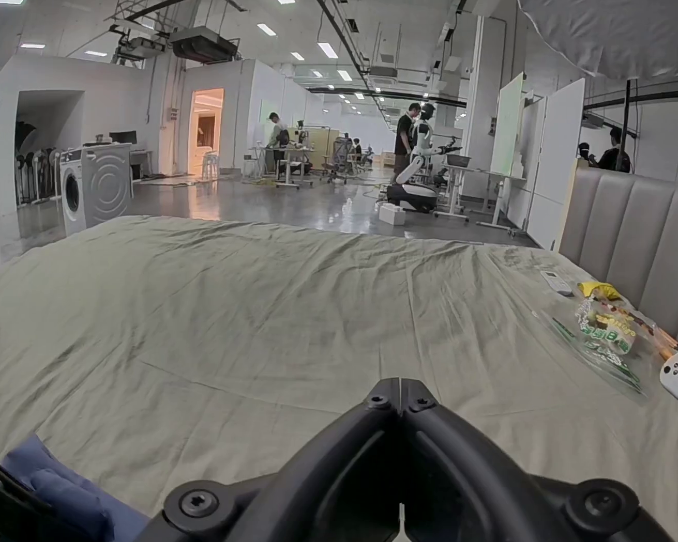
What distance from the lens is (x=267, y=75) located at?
6.45 metres

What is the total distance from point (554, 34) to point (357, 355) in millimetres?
1351

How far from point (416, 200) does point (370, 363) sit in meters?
3.75

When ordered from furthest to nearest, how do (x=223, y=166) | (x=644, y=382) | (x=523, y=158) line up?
(x=223, y=166) → (x=523, y=158) → (x=644, y=382)

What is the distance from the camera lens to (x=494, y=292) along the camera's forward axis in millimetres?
613

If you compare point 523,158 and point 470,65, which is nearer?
point 523,158

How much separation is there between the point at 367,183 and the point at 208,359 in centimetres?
630.3

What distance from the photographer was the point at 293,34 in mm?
5985

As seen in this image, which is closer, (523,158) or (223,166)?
(523,158)

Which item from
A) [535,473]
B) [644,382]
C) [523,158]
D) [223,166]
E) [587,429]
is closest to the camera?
[535,473]

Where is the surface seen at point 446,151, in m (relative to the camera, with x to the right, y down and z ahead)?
(1.464, -1.693, 3.701)

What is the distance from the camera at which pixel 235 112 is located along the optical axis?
6380 millimetres

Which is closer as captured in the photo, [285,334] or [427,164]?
[285,334]

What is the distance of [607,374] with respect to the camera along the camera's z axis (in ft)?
1.04

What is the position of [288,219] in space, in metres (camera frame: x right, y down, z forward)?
(-0.605, -0.594, 3.401)

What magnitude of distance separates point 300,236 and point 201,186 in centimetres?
558.2

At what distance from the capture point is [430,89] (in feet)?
20.88

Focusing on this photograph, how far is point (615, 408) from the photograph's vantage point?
255mm

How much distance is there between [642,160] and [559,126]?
5608mm

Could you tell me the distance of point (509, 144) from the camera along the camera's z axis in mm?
3233

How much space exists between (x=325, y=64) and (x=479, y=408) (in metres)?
8.61

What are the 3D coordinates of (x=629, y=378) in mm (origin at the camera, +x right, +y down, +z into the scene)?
(447, 187, 286)

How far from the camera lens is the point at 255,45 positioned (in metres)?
6.13
